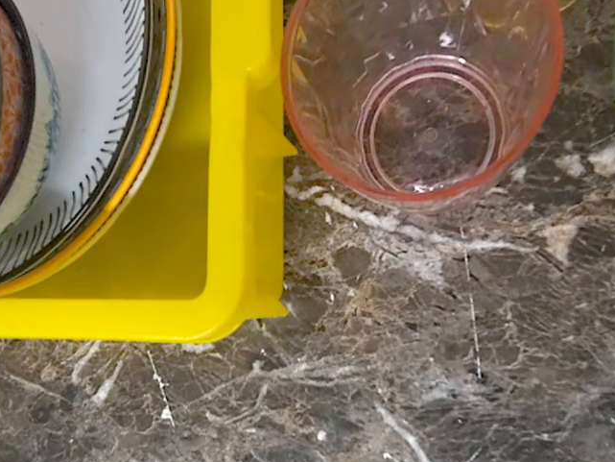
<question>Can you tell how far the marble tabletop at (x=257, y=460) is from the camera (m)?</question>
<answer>0.284 m from the camera.</answer>
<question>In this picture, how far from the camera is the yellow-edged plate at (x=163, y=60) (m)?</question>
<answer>The camera is 0.255 m from the yellow-edged plate at (x=163, y=60).</answer>
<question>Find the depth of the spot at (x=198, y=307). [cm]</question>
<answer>About 19.5 cm from the camera.</answer>
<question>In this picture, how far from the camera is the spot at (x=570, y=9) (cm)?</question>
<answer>Around 27.6 cm.</answer>
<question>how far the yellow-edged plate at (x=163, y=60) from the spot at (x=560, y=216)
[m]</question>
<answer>Somewhere around 0.170 m.</answer>
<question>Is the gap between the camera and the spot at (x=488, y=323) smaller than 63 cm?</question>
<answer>Yes.</answer>
